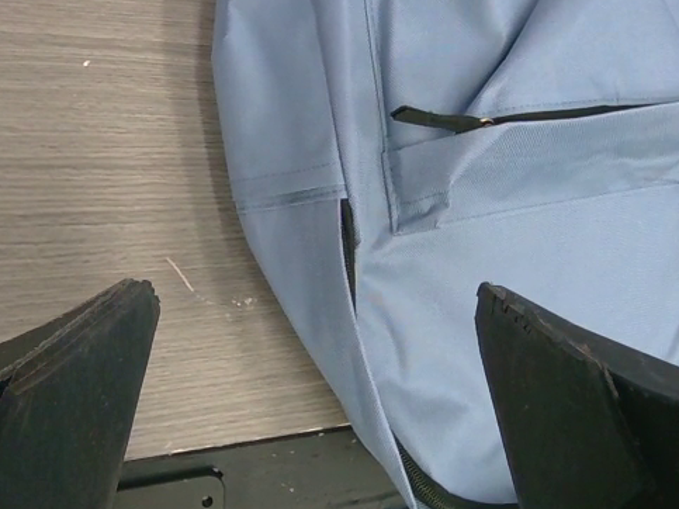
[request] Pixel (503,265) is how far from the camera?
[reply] 304 mm.
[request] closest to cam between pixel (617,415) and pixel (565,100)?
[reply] Pixel (617,415).
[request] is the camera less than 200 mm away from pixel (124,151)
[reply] No.
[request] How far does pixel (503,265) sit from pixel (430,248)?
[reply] 49 mm.
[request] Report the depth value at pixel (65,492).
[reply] 99 mm.
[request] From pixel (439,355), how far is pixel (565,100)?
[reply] 141 mm.
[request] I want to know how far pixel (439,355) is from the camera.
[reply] 295 mm.
